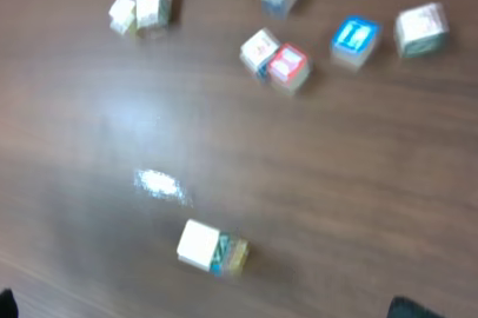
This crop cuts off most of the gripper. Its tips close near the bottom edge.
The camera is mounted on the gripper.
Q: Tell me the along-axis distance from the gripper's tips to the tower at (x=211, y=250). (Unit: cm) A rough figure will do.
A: Around 18cm forward.
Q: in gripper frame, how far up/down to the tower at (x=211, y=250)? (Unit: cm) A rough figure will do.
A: Shift 11cm down.
